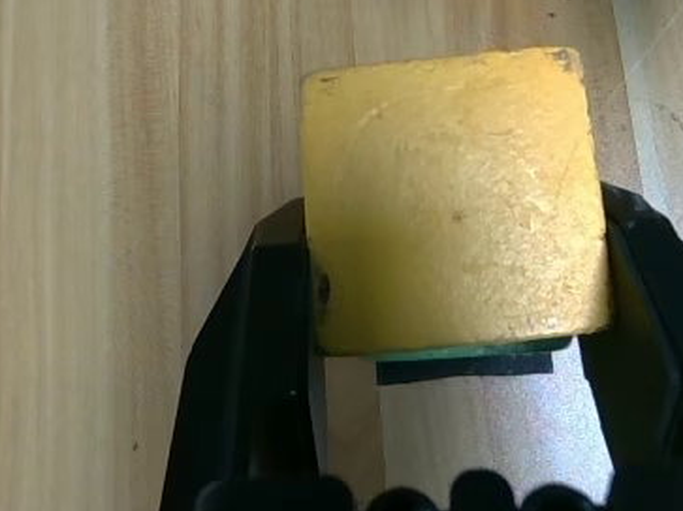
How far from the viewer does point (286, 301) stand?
0.095 m

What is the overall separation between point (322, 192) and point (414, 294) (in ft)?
0.063

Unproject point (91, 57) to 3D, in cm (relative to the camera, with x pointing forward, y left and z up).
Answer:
(23.8, 8.2, 6.5)

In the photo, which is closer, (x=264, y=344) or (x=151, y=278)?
(x=264, y=344)

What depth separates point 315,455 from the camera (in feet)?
0.287

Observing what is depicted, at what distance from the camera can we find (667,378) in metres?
0.083

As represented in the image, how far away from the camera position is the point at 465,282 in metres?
0.102

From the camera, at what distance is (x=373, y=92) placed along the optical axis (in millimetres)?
106

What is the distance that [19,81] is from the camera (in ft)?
0.783

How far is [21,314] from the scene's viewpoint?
0.750 feet

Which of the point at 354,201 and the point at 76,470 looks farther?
the point at 76,470

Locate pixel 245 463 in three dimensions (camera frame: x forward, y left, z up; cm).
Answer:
(7.8, 1.0, -2.1)

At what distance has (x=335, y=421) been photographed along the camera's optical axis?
0.701ft

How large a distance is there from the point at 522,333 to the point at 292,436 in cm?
3.4

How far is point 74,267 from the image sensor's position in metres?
0.229

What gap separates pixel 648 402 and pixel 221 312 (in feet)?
0.175

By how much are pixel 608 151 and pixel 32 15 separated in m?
0.189

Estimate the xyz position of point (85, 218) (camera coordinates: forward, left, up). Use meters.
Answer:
(0.231, 0.079, 0.012)

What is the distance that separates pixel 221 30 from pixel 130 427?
0.410ft

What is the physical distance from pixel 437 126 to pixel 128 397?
0.497ft
